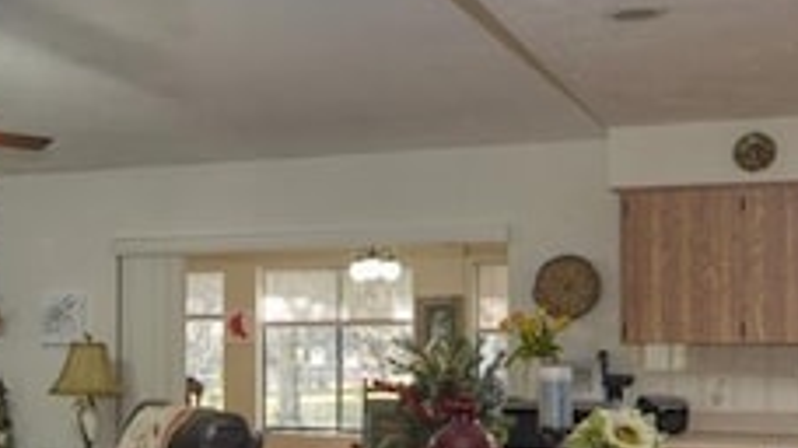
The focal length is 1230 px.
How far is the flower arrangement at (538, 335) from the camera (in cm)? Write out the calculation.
Endpoints: (501, 328), (567, 327)
True span ≈ 16.0 cm
Span in the image = √((567 − 501)² + (328 − 327)²) = 66 px
Depth = focal length × true span ÷ span in the image = 1230 × 16.0 ÷ 66 = 298.2 cm
